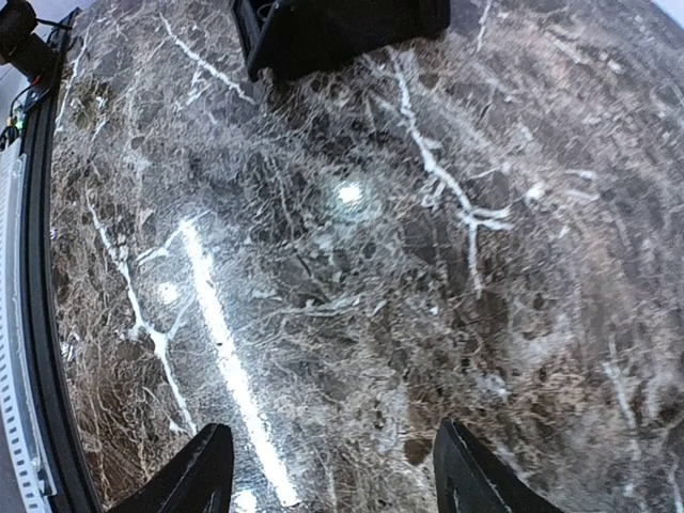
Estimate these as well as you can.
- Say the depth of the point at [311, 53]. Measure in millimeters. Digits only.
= 247
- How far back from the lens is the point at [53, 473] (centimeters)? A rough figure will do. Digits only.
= 21
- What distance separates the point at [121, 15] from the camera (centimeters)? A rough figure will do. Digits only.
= 41
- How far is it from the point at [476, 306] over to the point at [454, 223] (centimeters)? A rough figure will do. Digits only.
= 5
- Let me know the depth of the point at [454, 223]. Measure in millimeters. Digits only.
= 210
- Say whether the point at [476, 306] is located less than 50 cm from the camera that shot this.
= Yes.
